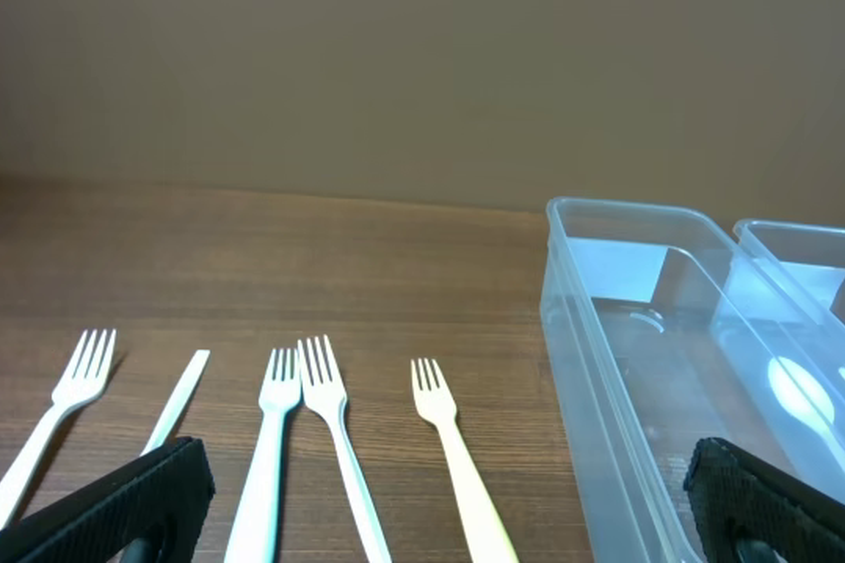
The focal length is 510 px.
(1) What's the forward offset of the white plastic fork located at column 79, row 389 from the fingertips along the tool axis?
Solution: 18.9 cm.
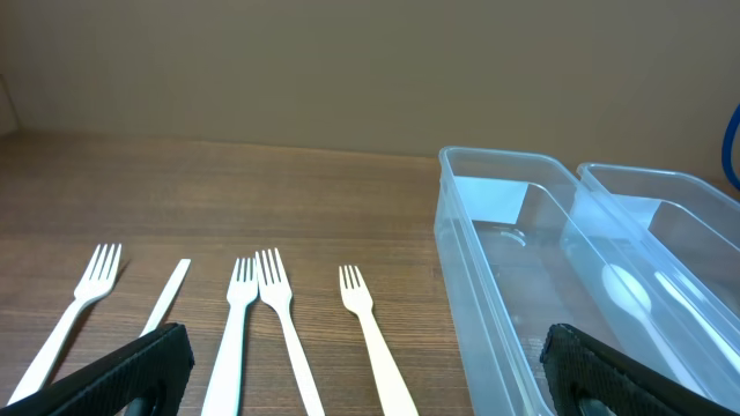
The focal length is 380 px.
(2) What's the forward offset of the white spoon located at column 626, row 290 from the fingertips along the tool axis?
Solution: 18.0 cm.
